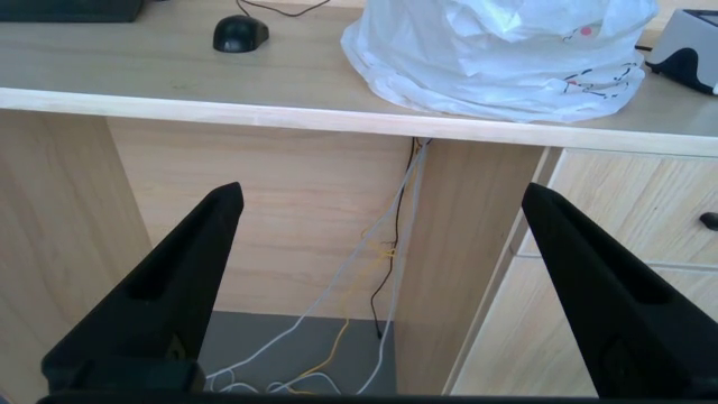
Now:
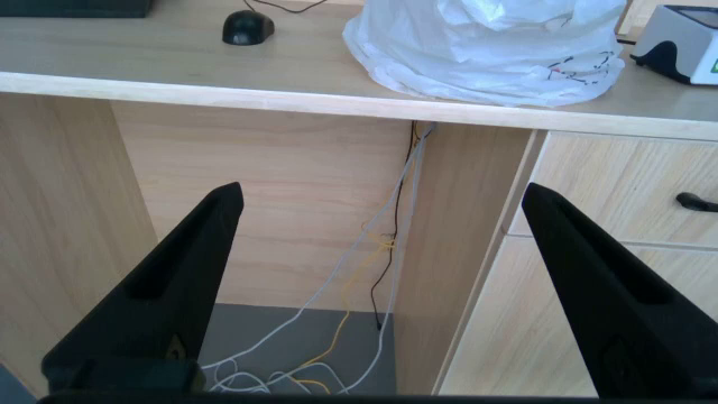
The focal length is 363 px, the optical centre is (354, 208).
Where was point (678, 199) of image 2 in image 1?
[701, 219]
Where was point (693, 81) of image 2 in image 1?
[715, 91]
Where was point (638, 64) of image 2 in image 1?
[654, 72]
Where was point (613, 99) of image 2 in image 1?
[632, 113]
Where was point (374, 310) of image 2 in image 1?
[374, 318]
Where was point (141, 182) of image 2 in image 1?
[135, 189]
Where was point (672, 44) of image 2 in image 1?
[692, 51]
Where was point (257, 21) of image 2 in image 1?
[250, 27]
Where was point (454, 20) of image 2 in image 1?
[465, 31]
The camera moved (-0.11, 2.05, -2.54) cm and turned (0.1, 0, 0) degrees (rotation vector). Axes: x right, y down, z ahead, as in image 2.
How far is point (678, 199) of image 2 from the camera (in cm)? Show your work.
In image 1: (701, 219)
Lens distortion: too large to triangulate
Depth ~ 37.4 cm
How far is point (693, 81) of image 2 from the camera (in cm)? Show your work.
In image 1: (715, 91)
Lens distortion: too large to triangulate
Depth ~ 37.4 cm
